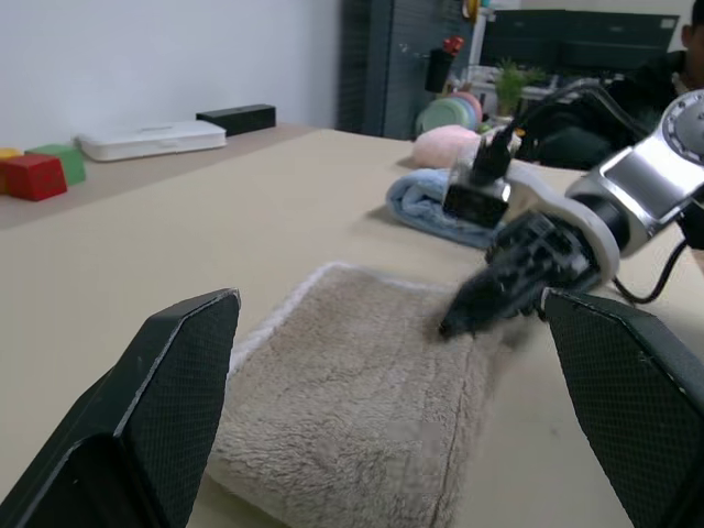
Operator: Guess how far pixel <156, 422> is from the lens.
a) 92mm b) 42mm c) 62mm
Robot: c
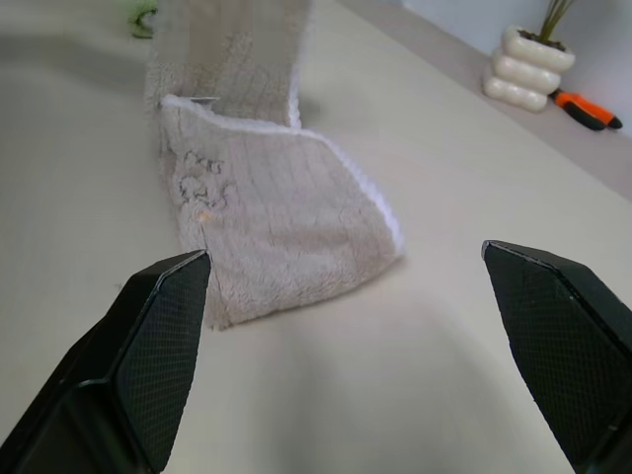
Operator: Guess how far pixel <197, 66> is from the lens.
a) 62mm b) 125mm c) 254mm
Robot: c
